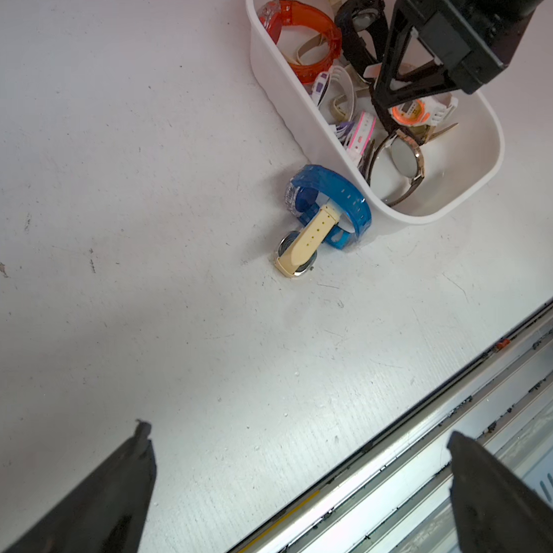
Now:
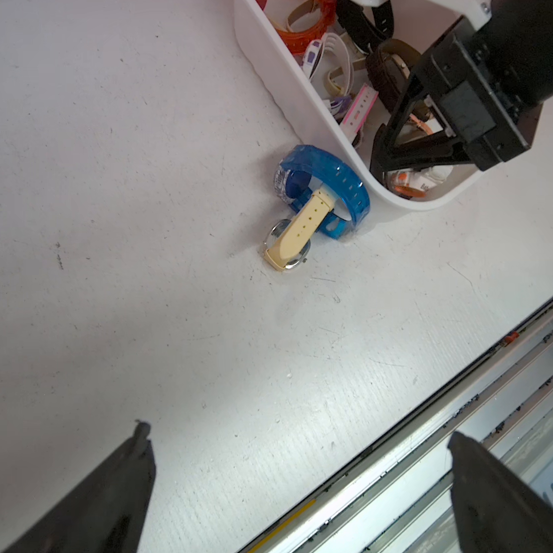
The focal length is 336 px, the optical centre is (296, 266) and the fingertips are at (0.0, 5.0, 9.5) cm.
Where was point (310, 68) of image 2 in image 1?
[318, 97]
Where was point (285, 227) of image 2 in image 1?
[295, 238]
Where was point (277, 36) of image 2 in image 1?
[286, 63]
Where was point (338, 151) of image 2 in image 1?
[342, 170]
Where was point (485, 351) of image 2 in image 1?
[478, 356]
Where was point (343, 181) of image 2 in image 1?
[348, 197]
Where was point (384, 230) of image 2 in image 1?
[384, 242]
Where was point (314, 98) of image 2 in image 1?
[320, 120]
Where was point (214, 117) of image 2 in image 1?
[231, 138]
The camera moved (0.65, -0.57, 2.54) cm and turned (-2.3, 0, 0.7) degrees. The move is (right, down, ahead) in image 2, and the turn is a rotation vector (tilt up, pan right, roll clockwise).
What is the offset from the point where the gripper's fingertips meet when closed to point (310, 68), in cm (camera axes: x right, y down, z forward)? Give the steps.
Match in image 1: (318, 97)
Lens distortion: small
Without the rotation = (318, 97) rotated by (2.3, 0, -0.7) degrees = (316, 79)
Shift in y = 79 - 68 = 11 px
Pixels from centre = 79 - 266 = -187 px
Depth = (focal length * move down - pixels from centre * move ahead) / shift = (336 * (-0.57) - (-187) * 2.54) / 11 = (-191.52 - (-474.98)) / 11 = 283.46 / 11 = 25.8 cm
Right of the camera: about 1.1 cm
Down from the camera: about -14.3 cm
Offset = (right, down, depth) - fingertips = (1.1, -14.3, 25.8) - (0.0, 5.0, 9.5) = (1.1, -19.3, 16.3) cm
Between the fingers? no
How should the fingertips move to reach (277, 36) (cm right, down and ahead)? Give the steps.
Match in image 1: (286, 63)
Lens distortion: small
Without the rotation = (286, 63) rotated by (2.3, 0, -0.7) degrees = (283, 44)
Shift in y = 44 - 36 = 8 px, too small to triangulate
Depth by eye: about 23.8 cm
Right of the camera: about -1.4 cm
Down from the camera: about -15.3 cm
Offset = (right, down, depth) - fingertips = (-1.4, -15.3, 23.8) - (0.0, 5.0, 9.5) = (-1.4, -20.3, 14.3) cm
Between the fingers? no
